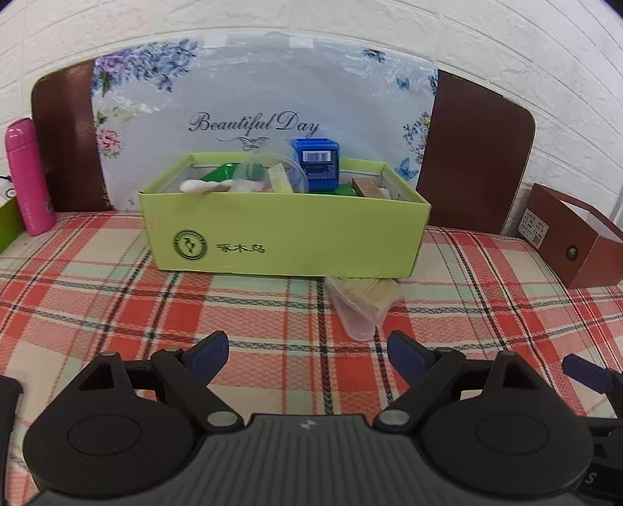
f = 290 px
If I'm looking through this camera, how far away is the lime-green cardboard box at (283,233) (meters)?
I'd estimate 0.265 meters.
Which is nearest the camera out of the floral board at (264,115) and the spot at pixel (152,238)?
The nearer one is the spot at pixel (152,238).
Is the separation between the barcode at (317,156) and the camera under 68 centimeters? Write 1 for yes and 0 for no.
1
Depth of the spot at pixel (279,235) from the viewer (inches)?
It's roughly 10.5 inches from the lens.
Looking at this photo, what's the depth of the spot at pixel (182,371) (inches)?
I'd estimate 3.1 inches.
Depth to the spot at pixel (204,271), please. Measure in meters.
It's roughly 0.295 meters from the lens.
